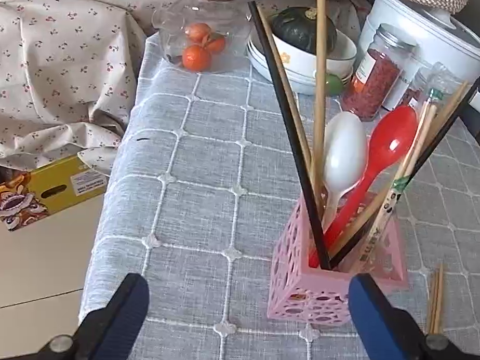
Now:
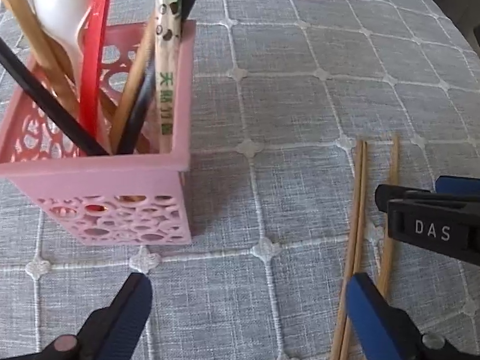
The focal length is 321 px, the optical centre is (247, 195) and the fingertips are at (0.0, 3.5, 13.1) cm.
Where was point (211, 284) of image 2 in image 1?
[349, 352]
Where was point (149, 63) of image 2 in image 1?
[370, 218]
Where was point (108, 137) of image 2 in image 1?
[327, 254]
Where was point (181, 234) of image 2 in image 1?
[343, 320]
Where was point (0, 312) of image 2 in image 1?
[180, 358]
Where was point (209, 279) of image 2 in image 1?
[347, 349]
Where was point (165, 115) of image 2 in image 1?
[366, 250]
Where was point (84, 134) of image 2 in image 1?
[326, 252]
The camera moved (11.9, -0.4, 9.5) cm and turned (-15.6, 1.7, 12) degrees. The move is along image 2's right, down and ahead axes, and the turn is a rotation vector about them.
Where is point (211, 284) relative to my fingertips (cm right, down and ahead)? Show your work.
Same point in image 1: (349, 352)
Lens distortion: too large to triangulate
Estimated depth ≈ 17.5 cm
Right of the camera ≈ -2.0 cm
Down from the camera ≈ 5.0 cm
Offset = (right, down, depth) − fingertips = (-2.0, 5.0, 17.5) − (0.0, 3.5, 13.1) = (-2.0, 1.5, 4.4) cm
Would the fingertips close on that exact spot? no
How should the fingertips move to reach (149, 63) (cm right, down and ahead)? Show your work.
Same point in image 1: (370, 218)
Lens distortion: too large to triangulate
Estimated depth ≈ 12.1 cm
Right of the camera ≈ -4.1 cm
Down from the camera ≈ -5.5 cm
Offset = (right, down, depth) − fingertips = (-4.1, -5.5, 12.1) − (0.0, 3.5, 13.1) = (-4.1, -9.0, -1.0) cm
Would the fingertips close on that exact spot? no
